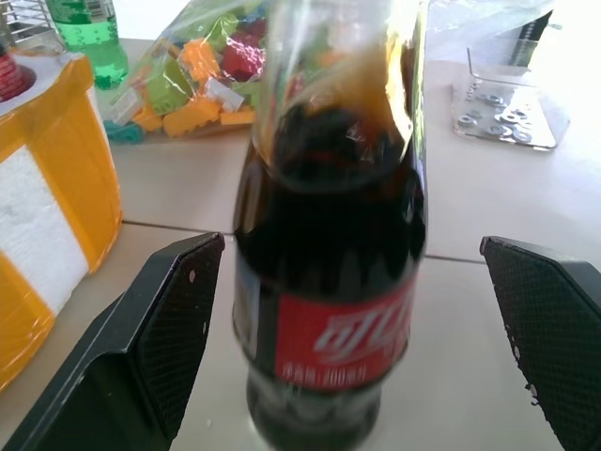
Do you think the surface at [64, 16] or the surface at [37, 271] is closer to the camera? Return JSON. Answer: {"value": "surface at [37, 271]"}
Give me the direct distance from the surface at [64, 16] to the surface at [308, 396]. (Unit: centimeters) Return JSON. Answer: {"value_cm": 43.6}
If I'm looking through this camera, how far away is the surface at [210, 300]? (Unit: centimeters) Return JSON. Answer: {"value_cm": 8.7}
Depth reading at the surface at [154, 395]? (Unit: centimeters) Return JSON. Answer: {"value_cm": 6.2}
